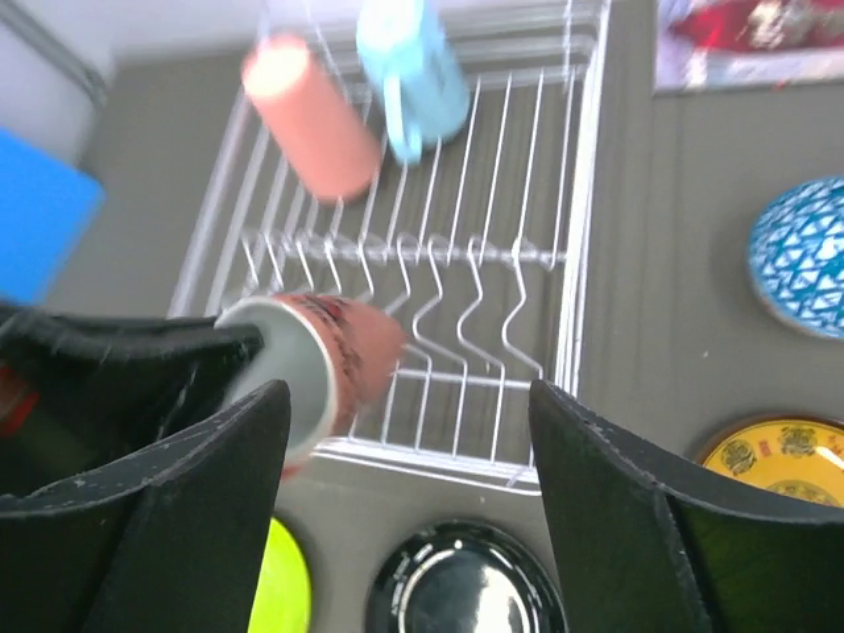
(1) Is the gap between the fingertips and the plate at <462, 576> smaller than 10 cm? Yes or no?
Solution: no
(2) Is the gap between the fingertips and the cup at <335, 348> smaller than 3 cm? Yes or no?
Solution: no
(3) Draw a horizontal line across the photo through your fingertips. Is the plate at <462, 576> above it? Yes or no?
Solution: no
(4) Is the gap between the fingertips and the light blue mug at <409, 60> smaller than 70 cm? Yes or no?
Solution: yes
